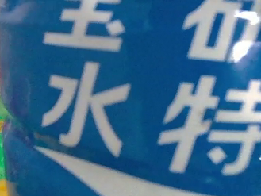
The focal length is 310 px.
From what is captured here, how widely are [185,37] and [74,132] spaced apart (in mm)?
24

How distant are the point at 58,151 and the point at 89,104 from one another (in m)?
0.010

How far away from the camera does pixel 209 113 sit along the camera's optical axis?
0.049 meters

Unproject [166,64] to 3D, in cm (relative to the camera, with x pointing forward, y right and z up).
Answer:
(4.8, 0.6, 0.5)

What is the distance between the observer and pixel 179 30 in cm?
4.8

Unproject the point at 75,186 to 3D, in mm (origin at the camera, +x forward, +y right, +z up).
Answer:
(52, -9, -14)

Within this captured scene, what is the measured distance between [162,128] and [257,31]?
0.070 feet

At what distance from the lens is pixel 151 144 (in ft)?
0.165

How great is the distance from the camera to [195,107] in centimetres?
4.9

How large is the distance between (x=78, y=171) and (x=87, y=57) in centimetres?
1.9

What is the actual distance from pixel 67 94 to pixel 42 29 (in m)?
0.012

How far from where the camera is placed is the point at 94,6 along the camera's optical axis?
50 millimetres

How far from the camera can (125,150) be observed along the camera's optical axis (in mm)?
51

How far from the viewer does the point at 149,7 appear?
4.9cm

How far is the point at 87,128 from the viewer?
0.052m

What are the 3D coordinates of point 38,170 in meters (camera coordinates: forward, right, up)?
(0.055, -0.016, -0.012)

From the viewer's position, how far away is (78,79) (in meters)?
0.052
